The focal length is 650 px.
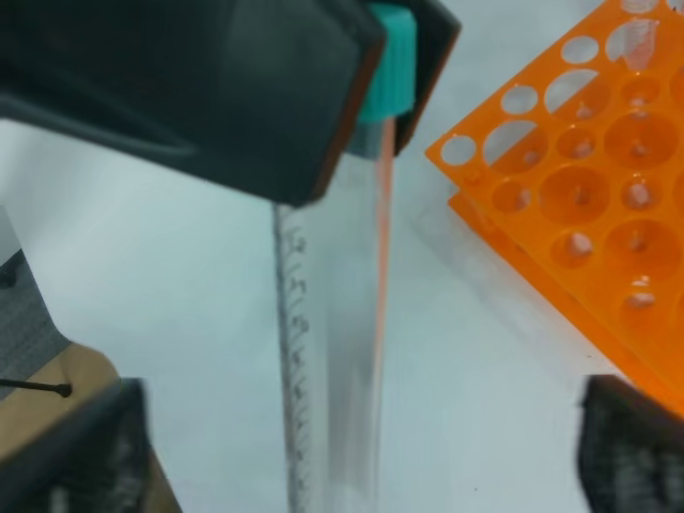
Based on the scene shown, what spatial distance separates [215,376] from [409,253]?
13.0cm

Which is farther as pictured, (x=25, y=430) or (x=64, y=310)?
(x=25, y=430)

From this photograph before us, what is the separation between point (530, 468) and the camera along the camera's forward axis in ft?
0.965

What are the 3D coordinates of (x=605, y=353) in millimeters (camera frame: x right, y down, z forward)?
(120, 44, 301)

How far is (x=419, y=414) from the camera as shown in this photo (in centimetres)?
32.2

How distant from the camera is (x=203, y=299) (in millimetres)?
395

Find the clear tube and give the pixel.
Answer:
(330,320)

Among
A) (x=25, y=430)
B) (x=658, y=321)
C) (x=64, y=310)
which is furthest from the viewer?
(x=25, y=430)

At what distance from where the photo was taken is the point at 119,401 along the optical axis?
0.351 feet

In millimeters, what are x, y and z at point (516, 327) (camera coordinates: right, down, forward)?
(85, 34, 321)

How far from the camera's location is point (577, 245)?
0.880 ft

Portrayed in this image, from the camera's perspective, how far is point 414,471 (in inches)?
12.28

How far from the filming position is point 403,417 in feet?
1.062

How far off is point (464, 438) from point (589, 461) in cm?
20.1

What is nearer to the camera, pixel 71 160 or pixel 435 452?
pixel 435 452

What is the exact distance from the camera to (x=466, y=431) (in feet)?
1.019

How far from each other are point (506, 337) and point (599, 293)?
0.247ft

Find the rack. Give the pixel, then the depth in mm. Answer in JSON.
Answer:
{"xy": [599, 203], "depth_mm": 271}

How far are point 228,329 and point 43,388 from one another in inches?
42.03
